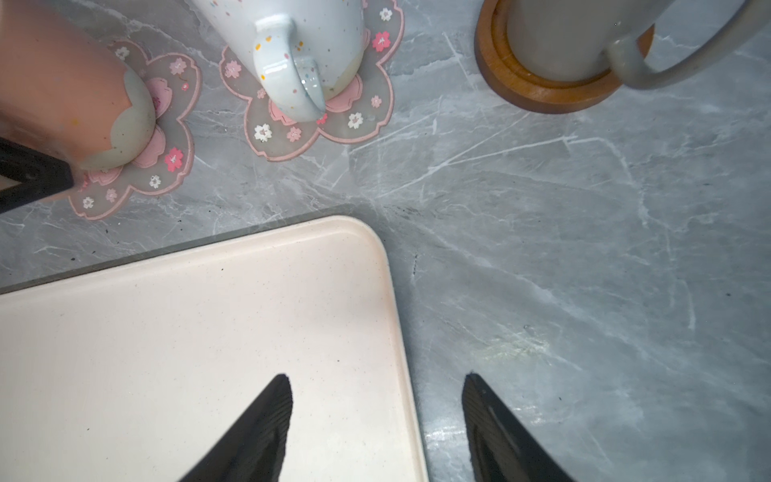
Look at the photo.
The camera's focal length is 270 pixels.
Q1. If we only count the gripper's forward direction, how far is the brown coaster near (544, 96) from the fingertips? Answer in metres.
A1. Approx. 0.133 metres.

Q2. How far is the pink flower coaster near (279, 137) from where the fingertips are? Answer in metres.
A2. 0.184 metres in a straight line.

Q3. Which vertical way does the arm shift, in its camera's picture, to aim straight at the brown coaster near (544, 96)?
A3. Nudge it up.

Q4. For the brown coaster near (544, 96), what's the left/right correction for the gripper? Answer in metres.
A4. About 0.113 metres to the right, I think.

